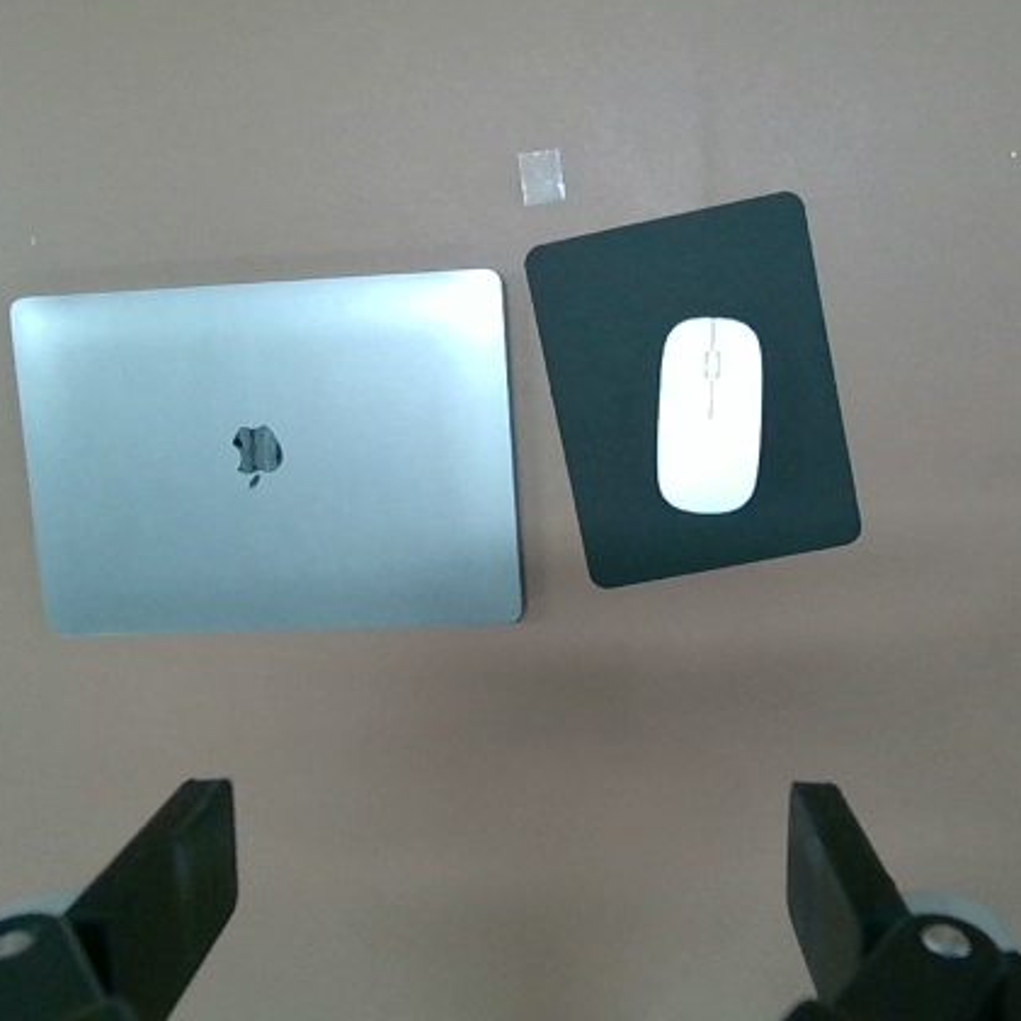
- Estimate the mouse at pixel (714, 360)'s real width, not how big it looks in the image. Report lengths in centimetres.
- ~5.9 cm
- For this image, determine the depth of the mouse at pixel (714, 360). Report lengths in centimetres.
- ~54.4 cm
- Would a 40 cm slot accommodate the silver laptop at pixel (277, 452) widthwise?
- yes
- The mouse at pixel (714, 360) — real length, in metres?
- ~0.113 m
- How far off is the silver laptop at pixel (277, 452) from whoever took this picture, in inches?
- ~22.2 in
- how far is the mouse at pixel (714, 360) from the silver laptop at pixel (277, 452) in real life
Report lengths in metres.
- ~0.265 m
